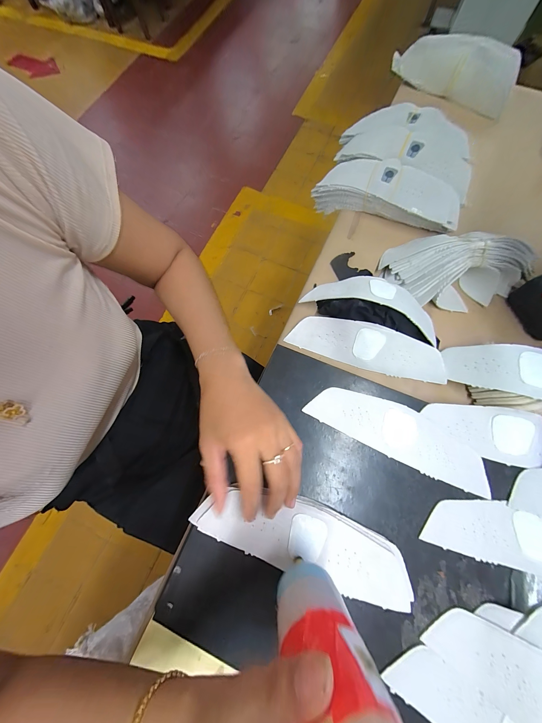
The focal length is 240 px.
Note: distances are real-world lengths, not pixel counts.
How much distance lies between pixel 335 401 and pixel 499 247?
0.281 metres

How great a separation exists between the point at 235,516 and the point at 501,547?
0.843 feet

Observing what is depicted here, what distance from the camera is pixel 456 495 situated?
0.817 ft

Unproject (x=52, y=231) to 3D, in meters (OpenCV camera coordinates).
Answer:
(-0.155, -0.093, 0.172)

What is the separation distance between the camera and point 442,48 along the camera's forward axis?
0.408 meters

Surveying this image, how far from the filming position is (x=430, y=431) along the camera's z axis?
0.874 ft

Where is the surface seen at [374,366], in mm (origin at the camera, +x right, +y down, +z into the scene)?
(133, 7, 309)

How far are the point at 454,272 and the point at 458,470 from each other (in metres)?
0.236

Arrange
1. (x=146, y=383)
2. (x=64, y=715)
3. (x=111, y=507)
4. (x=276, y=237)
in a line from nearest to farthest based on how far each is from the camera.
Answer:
(x=64, y=715)
(x=146, y=383)
(x=111, y=507)
(x=276, y=237)

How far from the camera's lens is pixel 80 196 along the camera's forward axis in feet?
0.604

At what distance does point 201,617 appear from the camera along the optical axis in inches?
8.89

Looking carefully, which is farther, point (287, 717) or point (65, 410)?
point (65, 410)

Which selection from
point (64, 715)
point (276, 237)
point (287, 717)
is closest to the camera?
point (287, 717)

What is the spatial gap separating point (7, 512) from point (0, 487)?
2.9 cm

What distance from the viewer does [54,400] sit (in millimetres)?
197

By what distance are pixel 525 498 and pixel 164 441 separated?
459 mm

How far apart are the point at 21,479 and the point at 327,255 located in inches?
16.07

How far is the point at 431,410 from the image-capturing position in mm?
273

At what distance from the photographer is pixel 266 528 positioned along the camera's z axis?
0.234m

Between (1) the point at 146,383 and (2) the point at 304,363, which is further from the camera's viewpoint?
(1) the point at 146,383

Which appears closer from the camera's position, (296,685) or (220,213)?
(296,685)

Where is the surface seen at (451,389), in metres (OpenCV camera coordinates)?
(0.225, 0.035, 0.303)

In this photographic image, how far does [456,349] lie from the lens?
0.302 m
